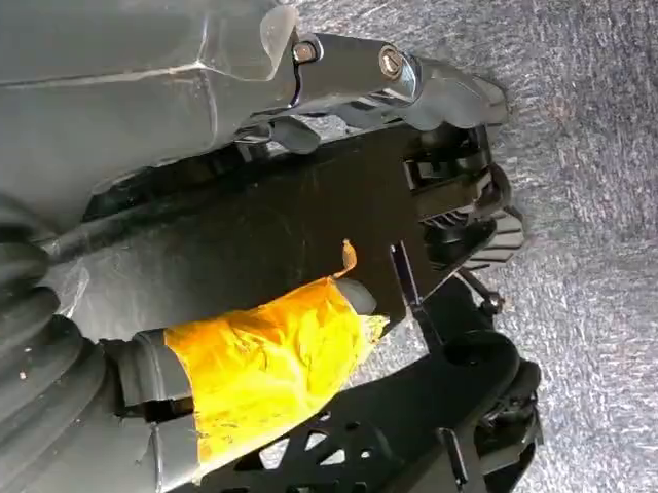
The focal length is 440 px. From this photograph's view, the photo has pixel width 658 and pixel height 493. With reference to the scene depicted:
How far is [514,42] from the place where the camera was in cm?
32.5

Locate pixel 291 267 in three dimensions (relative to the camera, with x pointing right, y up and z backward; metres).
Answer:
(-0.012, -0.007, -0.142)

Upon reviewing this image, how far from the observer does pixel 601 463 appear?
0.381 meters

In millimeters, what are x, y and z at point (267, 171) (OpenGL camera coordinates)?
(-18, 23, -139)

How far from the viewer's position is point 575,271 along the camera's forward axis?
368mm

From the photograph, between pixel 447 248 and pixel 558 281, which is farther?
pixel 558 281

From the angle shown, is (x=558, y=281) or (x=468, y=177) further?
(x=558, y=281)

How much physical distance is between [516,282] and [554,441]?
15.7 cm

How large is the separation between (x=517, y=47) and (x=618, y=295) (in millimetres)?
221

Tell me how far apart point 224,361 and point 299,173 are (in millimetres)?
74

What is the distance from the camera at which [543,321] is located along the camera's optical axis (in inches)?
15.35

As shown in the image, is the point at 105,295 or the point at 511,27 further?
the point at 511,27

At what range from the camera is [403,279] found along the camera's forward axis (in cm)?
16.8

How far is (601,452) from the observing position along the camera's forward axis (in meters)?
0.380

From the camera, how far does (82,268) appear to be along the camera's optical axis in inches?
4.41

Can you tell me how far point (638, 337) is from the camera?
13.96 inches

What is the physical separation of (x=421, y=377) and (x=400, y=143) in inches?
4.93

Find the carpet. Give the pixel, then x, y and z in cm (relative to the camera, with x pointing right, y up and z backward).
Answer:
(621,206), at (23.4, 3.2, -33.4)
